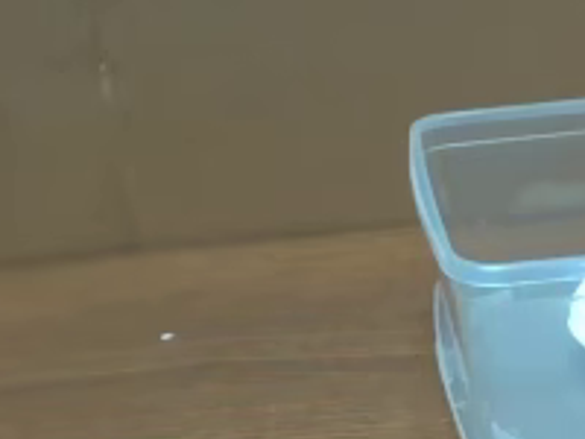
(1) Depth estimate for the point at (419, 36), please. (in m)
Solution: 0.581m
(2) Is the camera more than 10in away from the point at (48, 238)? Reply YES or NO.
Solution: YES
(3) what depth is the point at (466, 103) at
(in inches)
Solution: 23.5in
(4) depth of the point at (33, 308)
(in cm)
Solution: 59.2cm
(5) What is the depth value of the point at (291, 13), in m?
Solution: 0.582m
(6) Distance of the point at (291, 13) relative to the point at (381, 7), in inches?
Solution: 2.2in
